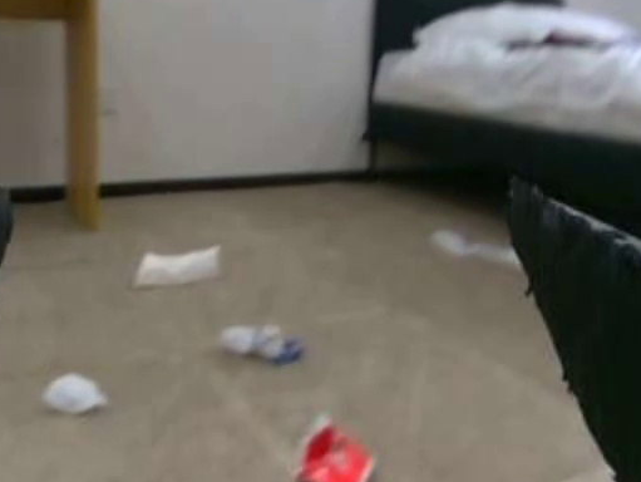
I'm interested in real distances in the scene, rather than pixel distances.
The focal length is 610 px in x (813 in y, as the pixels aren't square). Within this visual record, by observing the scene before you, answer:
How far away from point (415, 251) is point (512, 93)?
2.458 feet

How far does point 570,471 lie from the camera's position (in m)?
1.11

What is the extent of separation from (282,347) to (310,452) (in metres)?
0.41

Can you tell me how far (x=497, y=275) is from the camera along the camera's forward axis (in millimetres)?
2052

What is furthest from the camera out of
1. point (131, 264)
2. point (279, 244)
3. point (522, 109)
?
point (522, 109)

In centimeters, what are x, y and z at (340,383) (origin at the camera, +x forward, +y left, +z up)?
(129.3, -3.6, -21.9)

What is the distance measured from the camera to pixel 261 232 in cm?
226.9

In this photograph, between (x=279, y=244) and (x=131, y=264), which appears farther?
(x=279, y=244)

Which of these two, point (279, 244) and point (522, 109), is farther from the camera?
point (522, 109)

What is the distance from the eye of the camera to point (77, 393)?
1079 mm

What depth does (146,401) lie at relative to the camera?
1.14 m

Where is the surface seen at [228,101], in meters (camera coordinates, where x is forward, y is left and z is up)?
(2.791, 0.426, 0.487)

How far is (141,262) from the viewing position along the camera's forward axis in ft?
6.00

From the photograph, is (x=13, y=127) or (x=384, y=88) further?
(x=384, y=88)

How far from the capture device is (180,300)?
1599 mm

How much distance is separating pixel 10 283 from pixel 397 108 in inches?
80.80

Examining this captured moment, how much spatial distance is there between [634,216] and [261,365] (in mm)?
1674

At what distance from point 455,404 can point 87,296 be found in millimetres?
925

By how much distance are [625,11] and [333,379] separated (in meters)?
3.79

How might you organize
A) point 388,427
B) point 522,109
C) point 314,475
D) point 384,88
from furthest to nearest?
point 384,88
point 522,109
point 388,427
point 314,475

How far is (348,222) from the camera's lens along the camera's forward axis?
2.48 metres

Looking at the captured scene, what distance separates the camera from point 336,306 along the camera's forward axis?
1679 millimetres

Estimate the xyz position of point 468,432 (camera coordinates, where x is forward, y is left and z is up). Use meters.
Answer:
(1.186, -0.263, -0.261)
